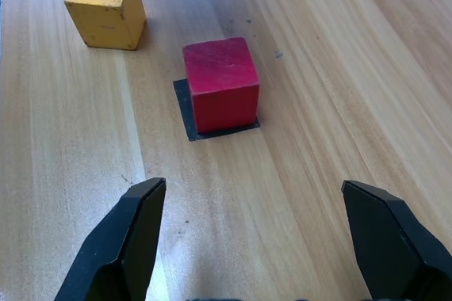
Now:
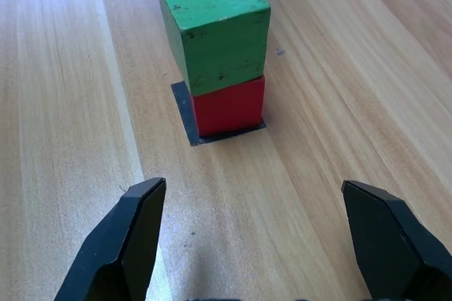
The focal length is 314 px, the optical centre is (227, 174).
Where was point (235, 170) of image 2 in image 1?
[229, 165]
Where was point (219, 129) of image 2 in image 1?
[215, 126]
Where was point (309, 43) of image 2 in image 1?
[306, 47]
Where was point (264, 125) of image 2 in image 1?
[258, 125]
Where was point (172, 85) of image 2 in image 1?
[174, 83]
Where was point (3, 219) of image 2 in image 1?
[15, 200]
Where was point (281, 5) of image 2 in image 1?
[281, 8]
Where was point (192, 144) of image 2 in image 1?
[190, 139]
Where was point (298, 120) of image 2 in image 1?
[290, 121]
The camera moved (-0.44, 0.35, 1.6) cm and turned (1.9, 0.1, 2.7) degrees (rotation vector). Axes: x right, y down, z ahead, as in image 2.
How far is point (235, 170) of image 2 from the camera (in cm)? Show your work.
Match in image 1: (229, 165)
Lens distortion: small
Without the rotation = (229, 165) rotated by (-1.9, -0.1, -2.7) degrees = (228, 175)
Shift in x = 228 - 235 = -7 px, too small to triangulate
Estimated depth ≈ 18.7 cm
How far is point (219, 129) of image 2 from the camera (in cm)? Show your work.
Match in image 1: (215, 126)
Lens distortion: small
Without the rotation = (215, 126) rotated by (-1.9, -0.1, -2.7) degrees = (213, 137)
Shift in y = 137 - 129 = 8 px, too small to triangulate
Estimated depth ≈ 19.5 cm
